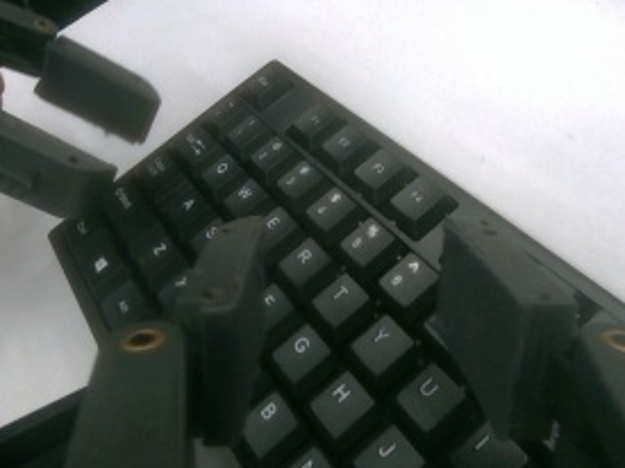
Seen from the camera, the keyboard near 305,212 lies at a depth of 0.170 metres.
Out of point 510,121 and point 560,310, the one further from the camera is point 510,121.
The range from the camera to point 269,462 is 0.132 metres.
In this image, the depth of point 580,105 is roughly 0.191 metres.
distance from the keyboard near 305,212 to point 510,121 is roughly 0.093 metres
